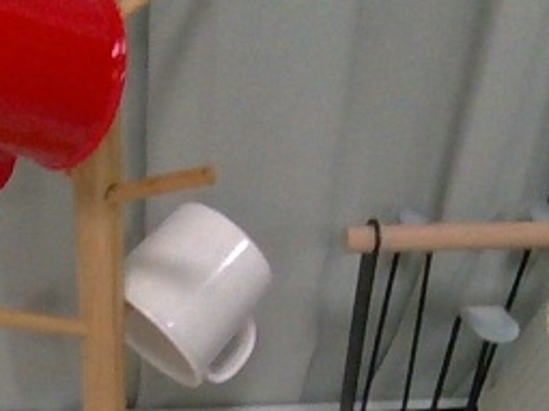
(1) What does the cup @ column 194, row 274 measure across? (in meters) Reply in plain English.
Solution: Best guess: 0.086 m.
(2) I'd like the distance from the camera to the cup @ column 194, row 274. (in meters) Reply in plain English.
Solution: That's 0.412 m.
